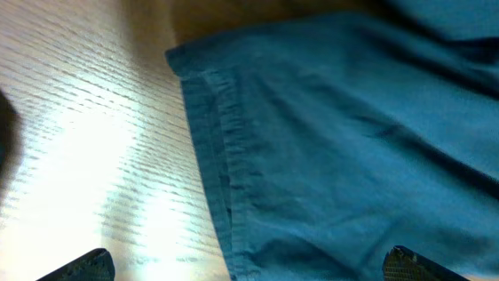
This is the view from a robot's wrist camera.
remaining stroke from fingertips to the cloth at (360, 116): 0.131 meters
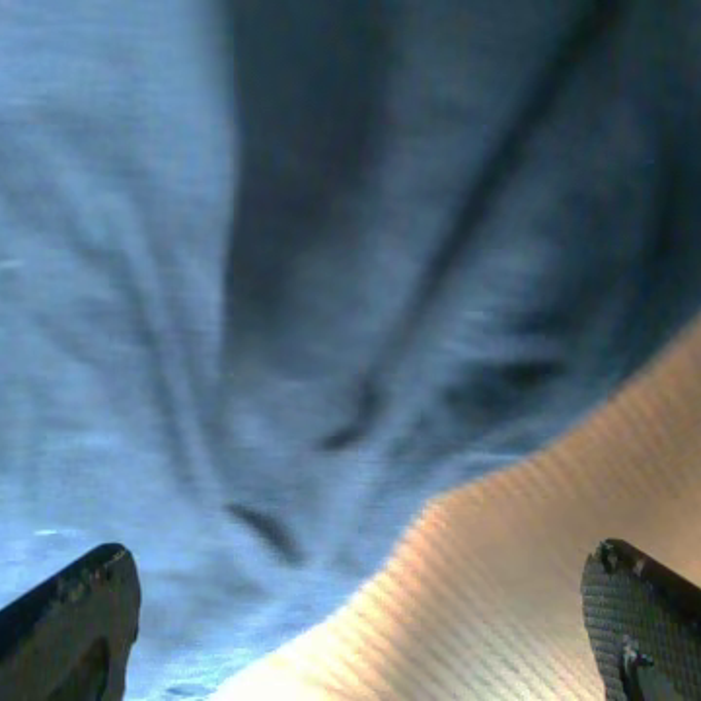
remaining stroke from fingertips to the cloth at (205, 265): 0.059 meters
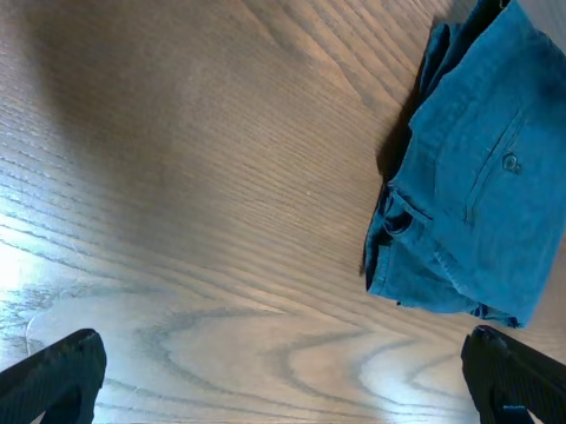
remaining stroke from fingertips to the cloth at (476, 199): 0.263 meters
